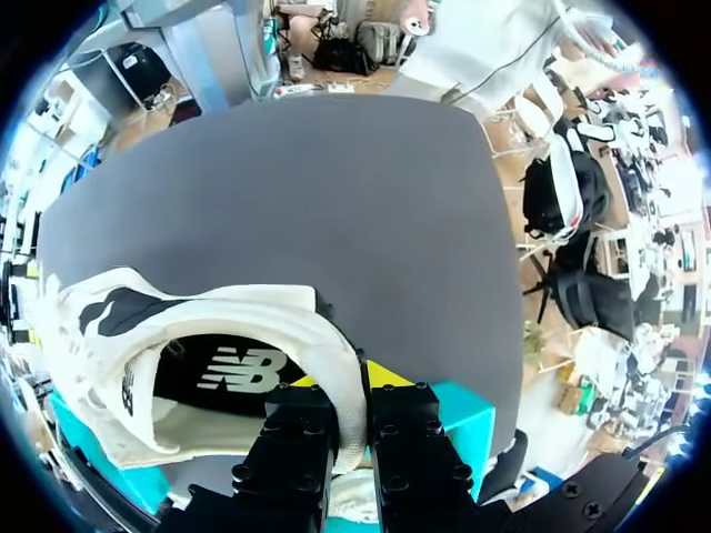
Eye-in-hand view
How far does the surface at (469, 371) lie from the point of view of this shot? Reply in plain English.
Around 42.1 cm.
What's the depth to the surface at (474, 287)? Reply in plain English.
43.5 cm or so.
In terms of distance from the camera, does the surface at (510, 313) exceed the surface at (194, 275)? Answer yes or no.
Yes.
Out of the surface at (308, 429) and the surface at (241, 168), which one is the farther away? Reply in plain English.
Probably the surface at (241, 168).
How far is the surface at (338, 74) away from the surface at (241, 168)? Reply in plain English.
Estimated: 150.2 cm.
